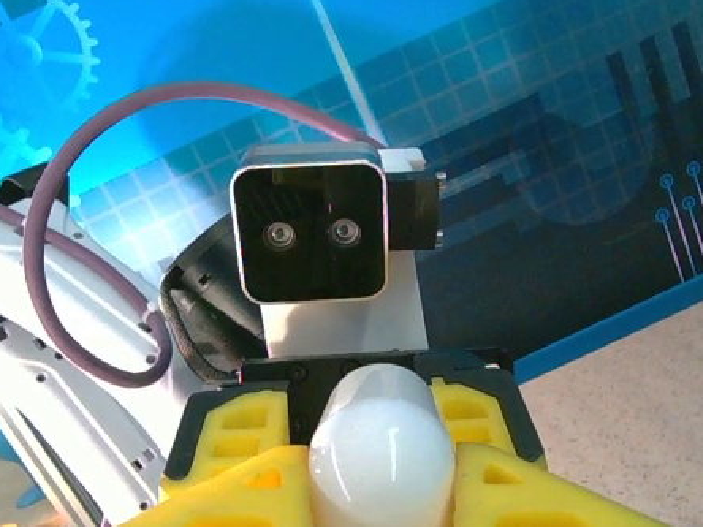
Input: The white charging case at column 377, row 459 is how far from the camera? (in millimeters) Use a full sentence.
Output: The white charging case at column 377, row 459 sits 78 millimeters from the camera.
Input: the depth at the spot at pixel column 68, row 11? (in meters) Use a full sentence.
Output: The range from the camera to the spot at pixel column 68, row 11 is 0.662 meters.
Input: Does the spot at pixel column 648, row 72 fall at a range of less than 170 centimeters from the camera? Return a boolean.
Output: true
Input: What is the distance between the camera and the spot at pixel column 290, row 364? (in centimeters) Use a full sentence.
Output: The spot at pixel column 290, row 364 sits 18.6 centimeters from the camera.
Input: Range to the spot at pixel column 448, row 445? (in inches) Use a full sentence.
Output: The range from the camera to the spot at pixel column 448, row 445 is 3.2 inches.
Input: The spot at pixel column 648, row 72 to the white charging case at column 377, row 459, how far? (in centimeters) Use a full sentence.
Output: The straight-line distance between the spot at pixel column 648, row 72 and the white charging case at column 377, row 459 is 77.2 centimeters.
